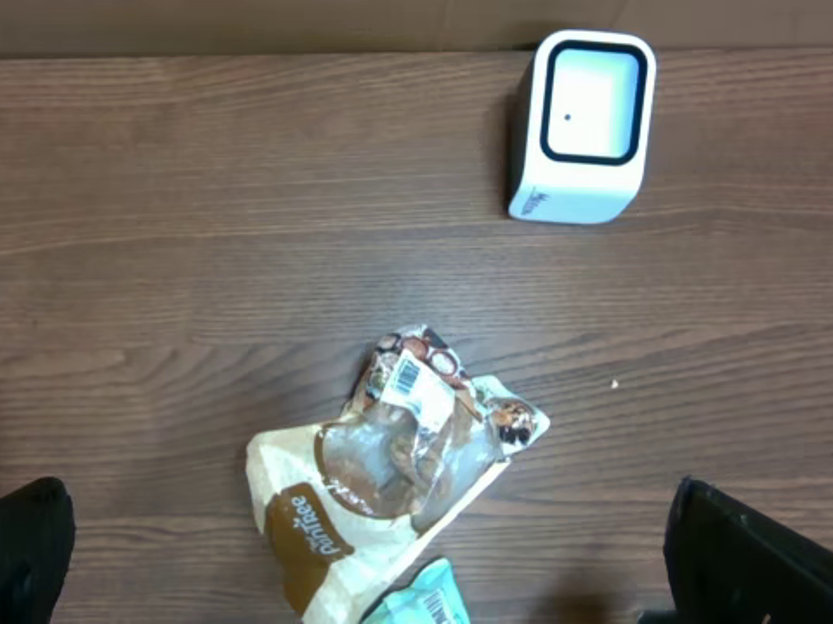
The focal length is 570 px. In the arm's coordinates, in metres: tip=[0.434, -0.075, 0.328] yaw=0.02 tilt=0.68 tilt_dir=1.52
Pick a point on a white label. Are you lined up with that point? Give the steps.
White label: at (415, 390)
Going straight down, the gripper lands at: (331, 461)
Offset right in the picture ≈ 0.056 m
Offset up in the picture ≈ 0.047 m
Picture right, in the arm's axes = (cos(yaw), sin(yaw)) = (cos(0.02), sin(0.02)) = (1.000, 0.020)
Picture up, in the arm's axes = (-sin(yaw), cos(yaw)) = (-0.020, 1.000)
Move = offset right × picture right + offset up × picture up = 0.056 × (1.000, 0.020) + 0.047 × (-0.020, 1.000) = (0.055, 0.048) m
Target = tip + move = (0.434, -0.075) + (0.055, 0.048) = (0.489, -0.027) m
Length of the move = √(0.055² + 0.048²) = 0.073 m
Lined up (within 0.02 m)? 0.073 ≥ 0.02, so no
